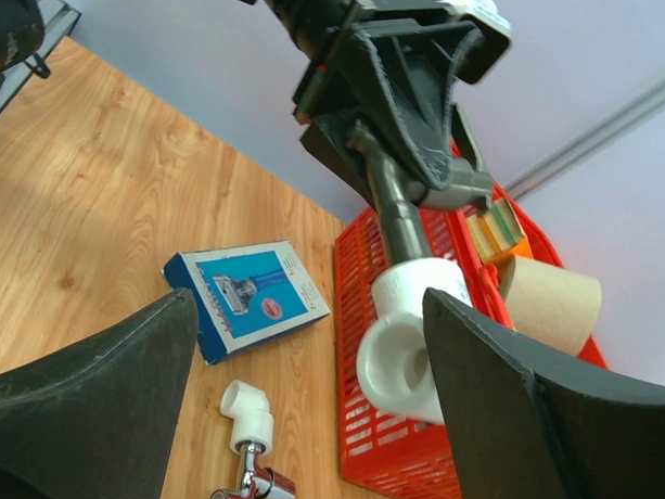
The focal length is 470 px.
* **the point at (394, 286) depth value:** 17.8 cm
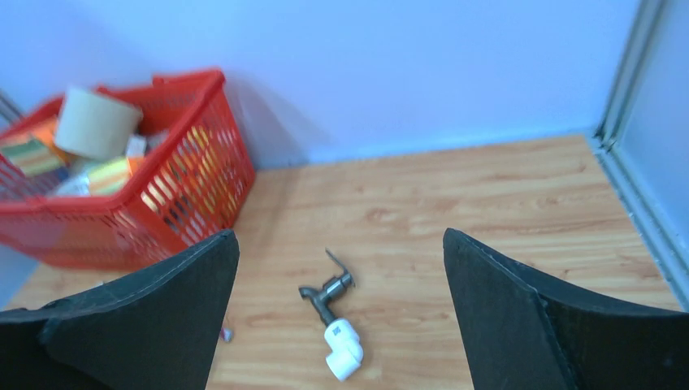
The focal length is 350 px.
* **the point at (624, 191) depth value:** 52.4 cm
